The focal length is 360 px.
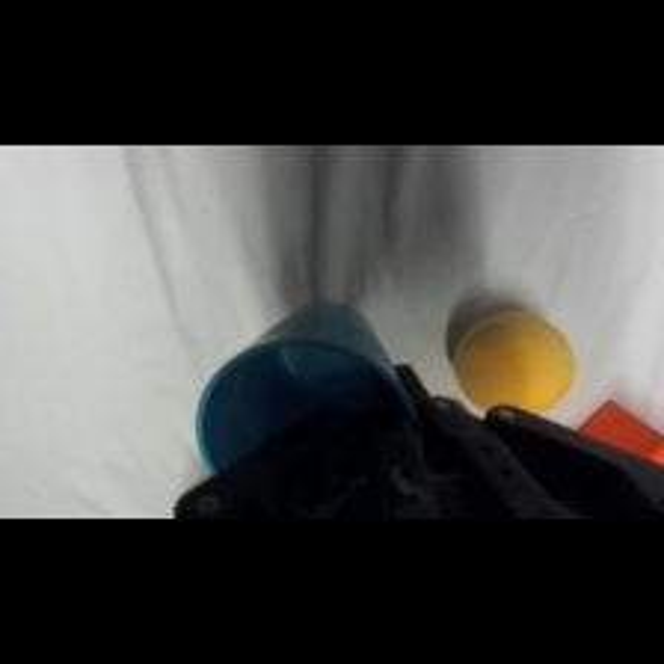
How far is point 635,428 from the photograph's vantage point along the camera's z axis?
9.40 inches

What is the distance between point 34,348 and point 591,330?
40.0 centimetres

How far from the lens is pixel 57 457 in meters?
0.293

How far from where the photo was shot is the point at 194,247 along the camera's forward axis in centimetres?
23.9

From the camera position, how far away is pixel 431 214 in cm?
22.9

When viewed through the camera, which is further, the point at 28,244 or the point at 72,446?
the point at 72,446

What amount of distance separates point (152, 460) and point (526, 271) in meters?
0.316

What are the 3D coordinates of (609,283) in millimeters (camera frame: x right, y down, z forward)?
(184, -36, 239)

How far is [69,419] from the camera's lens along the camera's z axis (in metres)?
0.282

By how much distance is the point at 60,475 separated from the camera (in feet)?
0.980

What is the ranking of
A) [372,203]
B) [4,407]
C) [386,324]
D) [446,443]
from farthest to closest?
[4,407] → [386,324] → [372,203] → [446,443]

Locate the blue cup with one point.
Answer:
(289, 398)

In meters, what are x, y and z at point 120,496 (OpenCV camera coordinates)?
(-0.181, 0.136, 0.304)

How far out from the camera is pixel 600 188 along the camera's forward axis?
222mm

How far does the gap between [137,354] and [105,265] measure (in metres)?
0.066

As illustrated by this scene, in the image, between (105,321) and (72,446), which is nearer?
(105,321)

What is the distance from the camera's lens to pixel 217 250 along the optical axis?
9.41 inches

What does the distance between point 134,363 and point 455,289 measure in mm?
236
